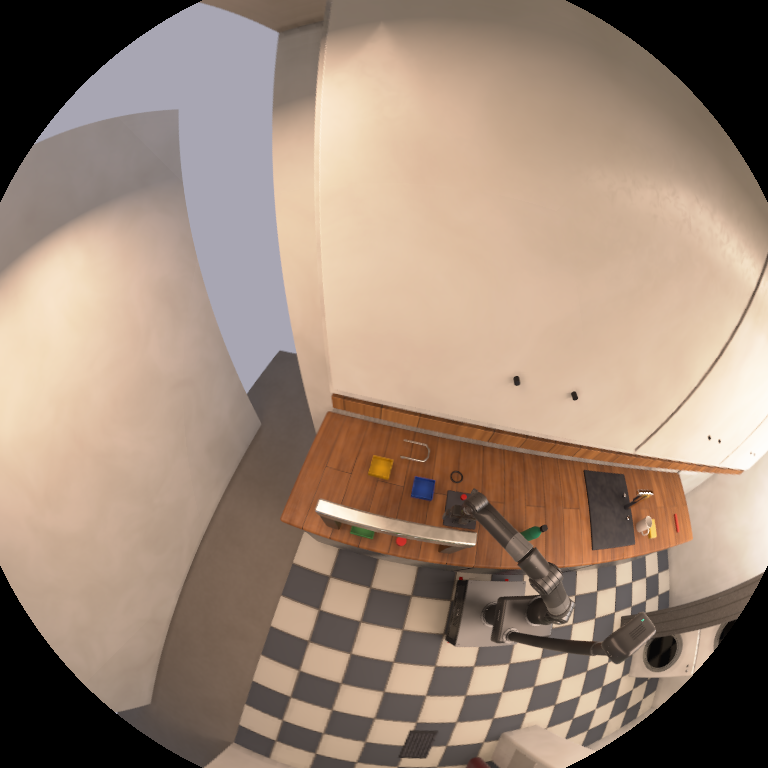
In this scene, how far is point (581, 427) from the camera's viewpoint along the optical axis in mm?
610

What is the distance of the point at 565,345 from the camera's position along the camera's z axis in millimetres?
457

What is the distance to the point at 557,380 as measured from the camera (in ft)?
1.72

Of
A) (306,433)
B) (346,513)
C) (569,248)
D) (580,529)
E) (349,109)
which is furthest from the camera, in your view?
(306,433)

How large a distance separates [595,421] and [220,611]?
2.57 meters

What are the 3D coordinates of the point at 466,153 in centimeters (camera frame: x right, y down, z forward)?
(12.8, -35.6, 26.7)

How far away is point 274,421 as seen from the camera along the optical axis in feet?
7.95

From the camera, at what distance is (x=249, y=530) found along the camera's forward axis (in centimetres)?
165.6

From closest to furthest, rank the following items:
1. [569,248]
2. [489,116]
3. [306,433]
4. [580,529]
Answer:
1. [489,116]
2. [569,248]
3. [580,529]
4. [306,433]

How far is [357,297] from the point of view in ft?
1.68

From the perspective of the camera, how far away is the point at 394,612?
1327 millimetres

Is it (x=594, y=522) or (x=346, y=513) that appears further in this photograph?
(x=594, y=522)

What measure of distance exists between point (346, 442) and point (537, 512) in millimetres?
1081

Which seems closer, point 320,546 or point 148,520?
point 148,520

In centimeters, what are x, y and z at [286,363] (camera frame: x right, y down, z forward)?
(-120.8, -25.4, 301.1)

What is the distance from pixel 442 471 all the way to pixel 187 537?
2.00 meters

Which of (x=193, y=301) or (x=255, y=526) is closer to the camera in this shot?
(x=193, y=301)

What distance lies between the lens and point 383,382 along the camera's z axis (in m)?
0.68

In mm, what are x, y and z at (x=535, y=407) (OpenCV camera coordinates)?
(408, 63, 605)

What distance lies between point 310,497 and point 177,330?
123.1cm

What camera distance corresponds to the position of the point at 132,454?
0.90m

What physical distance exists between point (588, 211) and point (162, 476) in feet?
7.13

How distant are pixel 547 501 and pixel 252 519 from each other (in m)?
2.13
